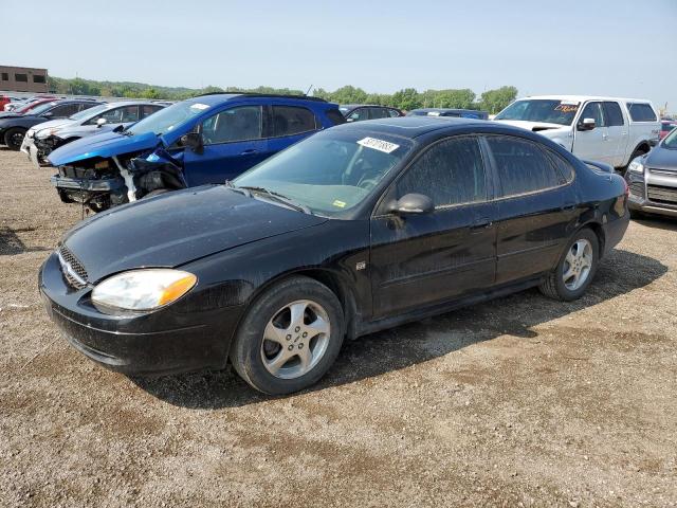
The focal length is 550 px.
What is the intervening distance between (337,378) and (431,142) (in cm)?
172

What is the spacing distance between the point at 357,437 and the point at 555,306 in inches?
106

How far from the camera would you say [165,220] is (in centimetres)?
337

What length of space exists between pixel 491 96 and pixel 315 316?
3202 inches

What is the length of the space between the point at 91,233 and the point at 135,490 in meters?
1.65

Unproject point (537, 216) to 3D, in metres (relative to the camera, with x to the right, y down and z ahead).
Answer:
(1.56, -0.29, 4.31)

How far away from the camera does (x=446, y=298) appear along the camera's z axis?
389 centimetres

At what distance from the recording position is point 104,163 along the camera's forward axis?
6418 mm

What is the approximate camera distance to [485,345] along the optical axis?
3975mm

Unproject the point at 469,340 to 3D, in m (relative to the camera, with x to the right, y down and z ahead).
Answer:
(0.96, 0.63, 4.05)

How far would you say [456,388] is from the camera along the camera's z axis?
3.38 metres

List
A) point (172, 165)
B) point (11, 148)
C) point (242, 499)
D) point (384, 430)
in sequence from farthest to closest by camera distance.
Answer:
point (11, 148), point (172, 165), point (384, 430), point (242, 499)

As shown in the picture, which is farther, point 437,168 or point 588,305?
point 588,305

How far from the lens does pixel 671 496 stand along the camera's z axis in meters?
2.51

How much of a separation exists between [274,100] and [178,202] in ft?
12.4

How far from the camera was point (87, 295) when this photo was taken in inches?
114

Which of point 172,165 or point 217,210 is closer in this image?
point 217,210

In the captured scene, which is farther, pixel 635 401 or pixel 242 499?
pixel 635 401

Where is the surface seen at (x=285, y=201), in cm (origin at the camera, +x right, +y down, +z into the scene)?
(-35, -34, 360)

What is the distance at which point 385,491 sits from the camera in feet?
8.14

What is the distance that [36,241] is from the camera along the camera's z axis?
243 inches

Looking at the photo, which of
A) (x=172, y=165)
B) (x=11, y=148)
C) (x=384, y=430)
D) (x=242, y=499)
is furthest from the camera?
(x=11, y=148)

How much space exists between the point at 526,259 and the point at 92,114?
11.5 meters
